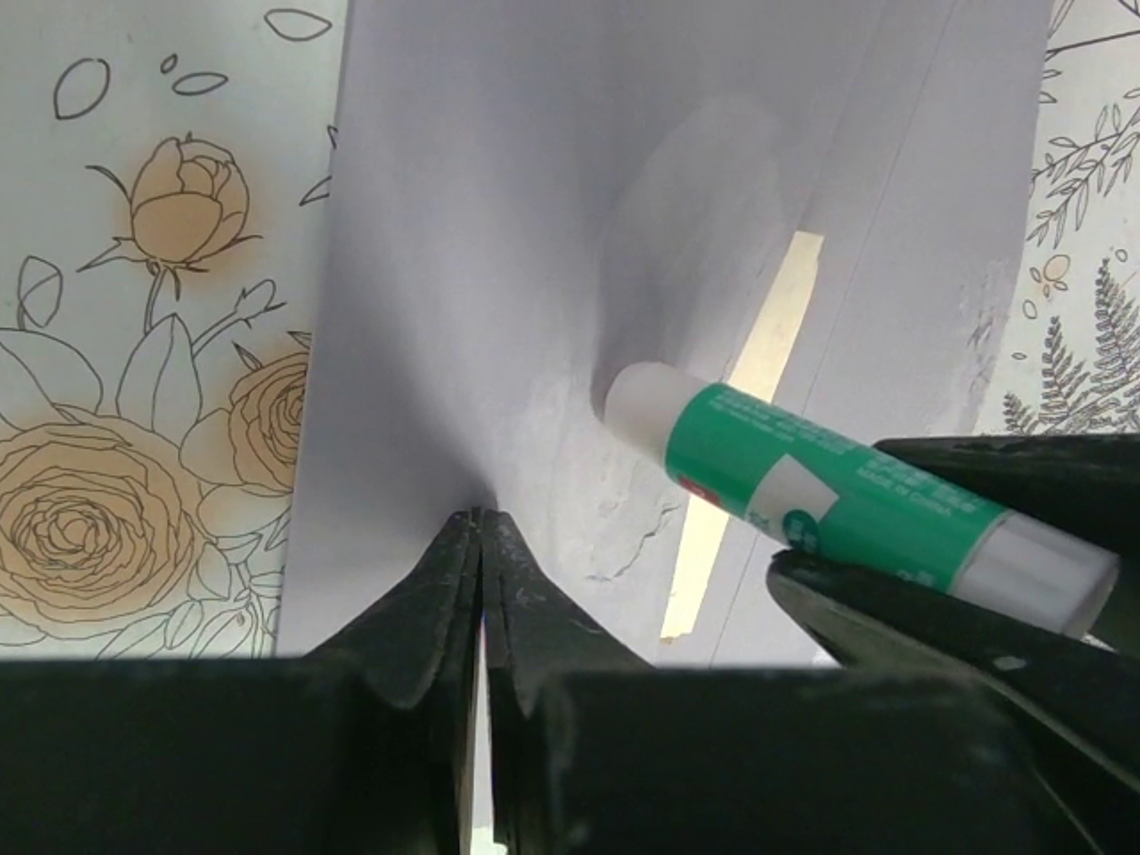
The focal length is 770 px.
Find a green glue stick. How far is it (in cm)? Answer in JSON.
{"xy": [836, 499], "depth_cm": 10.7}
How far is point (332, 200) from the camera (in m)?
0.119
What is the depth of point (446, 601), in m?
0.097
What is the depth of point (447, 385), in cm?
13.9
